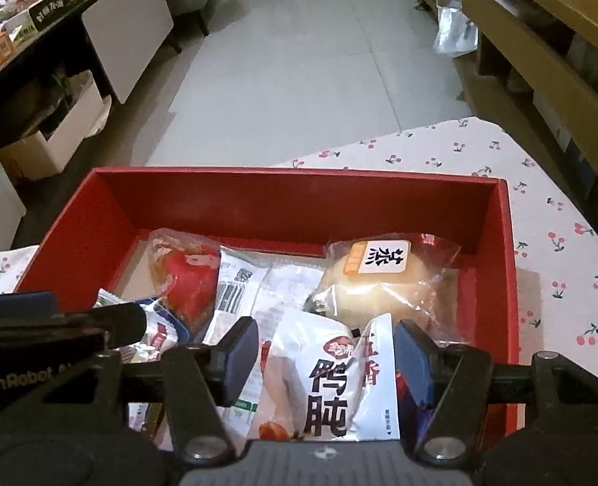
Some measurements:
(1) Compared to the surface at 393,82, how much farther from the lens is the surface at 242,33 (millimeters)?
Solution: Roughly 436 mm farther from the camera.
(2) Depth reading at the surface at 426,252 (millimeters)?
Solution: I'd estimate 215 mm.
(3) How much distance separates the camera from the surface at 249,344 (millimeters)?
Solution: Close to 125 mm.
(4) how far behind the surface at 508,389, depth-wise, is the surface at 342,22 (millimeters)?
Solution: 1205 mm farther.
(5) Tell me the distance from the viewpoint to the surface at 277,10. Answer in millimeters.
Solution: I'd say 1505 mm.
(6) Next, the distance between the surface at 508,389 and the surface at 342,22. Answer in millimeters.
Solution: Around 1457 mm.
